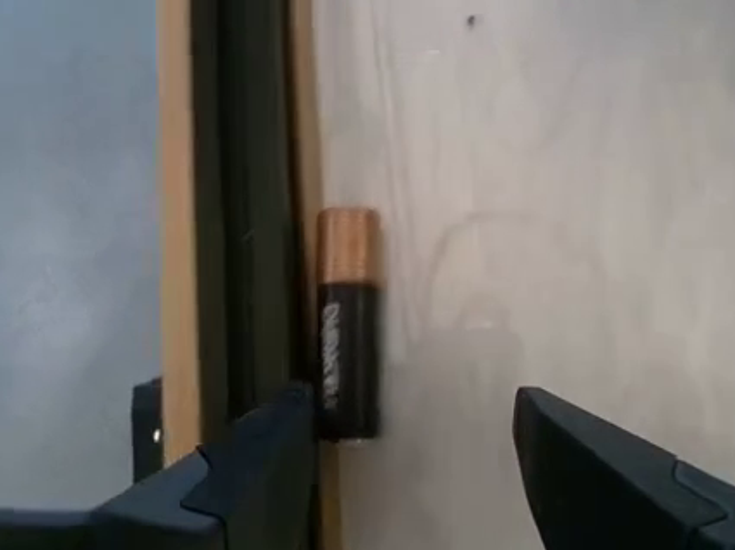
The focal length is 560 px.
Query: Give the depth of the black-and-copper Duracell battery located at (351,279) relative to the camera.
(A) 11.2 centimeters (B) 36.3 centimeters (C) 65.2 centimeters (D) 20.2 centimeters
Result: A
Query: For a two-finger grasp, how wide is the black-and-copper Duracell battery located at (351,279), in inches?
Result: 0.5 inches
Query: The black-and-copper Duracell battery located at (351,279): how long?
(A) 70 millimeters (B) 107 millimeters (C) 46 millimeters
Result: C
